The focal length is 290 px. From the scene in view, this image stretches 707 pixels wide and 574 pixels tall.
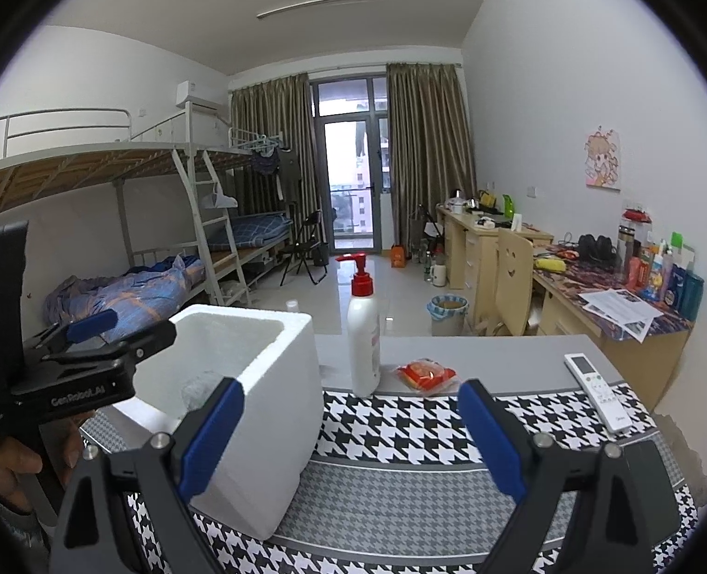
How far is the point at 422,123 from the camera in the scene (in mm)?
3189

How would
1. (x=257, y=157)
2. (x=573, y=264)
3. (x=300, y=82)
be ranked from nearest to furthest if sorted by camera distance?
(x=573, y=264), (x=257, y=157), (x=300, y=82)

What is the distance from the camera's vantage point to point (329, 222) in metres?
3.970

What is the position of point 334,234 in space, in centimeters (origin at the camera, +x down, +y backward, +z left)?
(-76.2, -408.7, 27.1)

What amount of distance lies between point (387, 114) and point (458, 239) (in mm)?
2093

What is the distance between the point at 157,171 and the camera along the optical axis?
207.8 centimetres

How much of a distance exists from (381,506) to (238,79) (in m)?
4.875

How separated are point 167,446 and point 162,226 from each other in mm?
3199

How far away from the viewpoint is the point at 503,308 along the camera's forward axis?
118.7cm

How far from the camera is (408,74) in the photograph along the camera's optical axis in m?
2.938

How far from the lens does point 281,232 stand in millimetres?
3453

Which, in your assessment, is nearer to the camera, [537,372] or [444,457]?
[444,457]

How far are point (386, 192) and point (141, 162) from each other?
9.880 ft

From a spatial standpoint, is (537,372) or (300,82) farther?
(300,82)

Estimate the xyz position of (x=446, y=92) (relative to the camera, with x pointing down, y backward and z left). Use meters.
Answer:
(-2.581, -2.957, -1.218)

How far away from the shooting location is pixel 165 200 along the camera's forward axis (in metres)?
2.487

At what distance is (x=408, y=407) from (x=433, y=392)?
42 millimetres

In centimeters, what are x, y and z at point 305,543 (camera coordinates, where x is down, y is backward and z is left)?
(23.7, -17.9, 4.5)

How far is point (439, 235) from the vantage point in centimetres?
297.1

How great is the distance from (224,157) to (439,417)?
286.1cm

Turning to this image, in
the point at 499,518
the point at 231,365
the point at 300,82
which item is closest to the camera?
the point at 499,518

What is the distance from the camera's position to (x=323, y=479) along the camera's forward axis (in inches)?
10.00

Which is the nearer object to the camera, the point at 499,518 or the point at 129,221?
the point at 499,518
